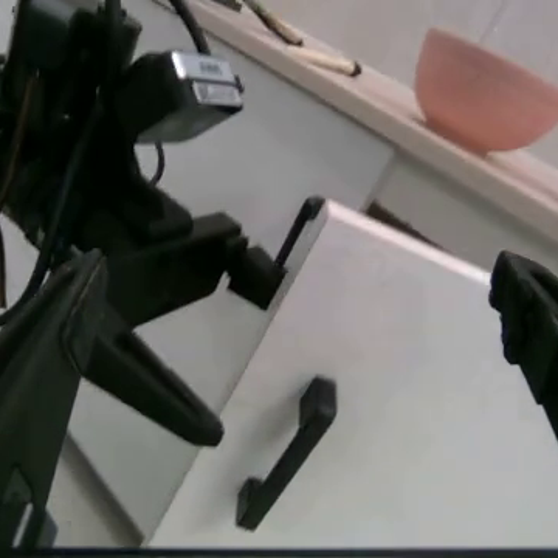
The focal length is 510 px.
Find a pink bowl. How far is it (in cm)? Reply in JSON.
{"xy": [492, 106], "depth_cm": 39.6}
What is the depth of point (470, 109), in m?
0.405
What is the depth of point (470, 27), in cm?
90.1
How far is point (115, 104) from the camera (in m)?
0.220
